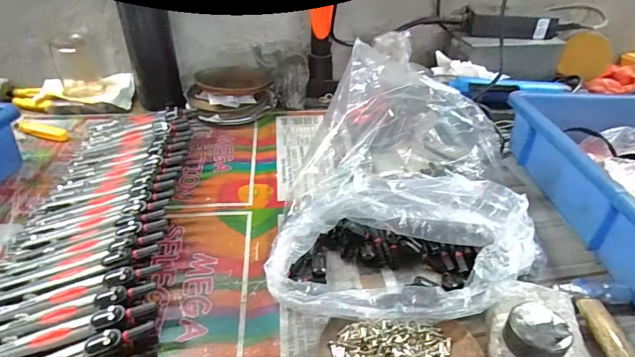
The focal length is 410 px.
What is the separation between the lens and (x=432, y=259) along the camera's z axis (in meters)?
0.372

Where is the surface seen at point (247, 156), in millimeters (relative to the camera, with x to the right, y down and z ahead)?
(-90, -28, 520)

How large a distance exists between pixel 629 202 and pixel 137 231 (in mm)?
406

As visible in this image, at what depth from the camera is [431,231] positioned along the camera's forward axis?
0.362 metres

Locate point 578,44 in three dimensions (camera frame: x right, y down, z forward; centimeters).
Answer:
(40.3, -20.7, 62.7)

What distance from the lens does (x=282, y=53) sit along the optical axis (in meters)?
0.644

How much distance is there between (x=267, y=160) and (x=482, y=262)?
0.936 ft

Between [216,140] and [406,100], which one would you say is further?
[216,140]

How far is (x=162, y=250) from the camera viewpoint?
37.8cm

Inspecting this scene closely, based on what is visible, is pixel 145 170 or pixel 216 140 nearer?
pixel 145 170

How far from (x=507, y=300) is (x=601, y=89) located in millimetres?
508

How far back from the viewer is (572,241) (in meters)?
0.404

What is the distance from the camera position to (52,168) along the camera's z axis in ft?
1.595

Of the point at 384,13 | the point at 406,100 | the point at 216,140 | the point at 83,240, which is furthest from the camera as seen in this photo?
the point at 384,13

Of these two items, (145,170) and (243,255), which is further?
(145,170)

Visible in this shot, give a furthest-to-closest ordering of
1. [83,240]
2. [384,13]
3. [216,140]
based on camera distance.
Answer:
[384,13] > [216,140] > [83,240]

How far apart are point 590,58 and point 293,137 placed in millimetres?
480

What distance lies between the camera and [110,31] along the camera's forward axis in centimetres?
61.5

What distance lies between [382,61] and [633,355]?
454 millimetres

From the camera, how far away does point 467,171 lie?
452 millimetres

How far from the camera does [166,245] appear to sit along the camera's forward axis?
0.384m

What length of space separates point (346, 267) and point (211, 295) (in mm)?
119

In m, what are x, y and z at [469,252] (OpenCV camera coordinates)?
(0.134, 0.066, 0.358)
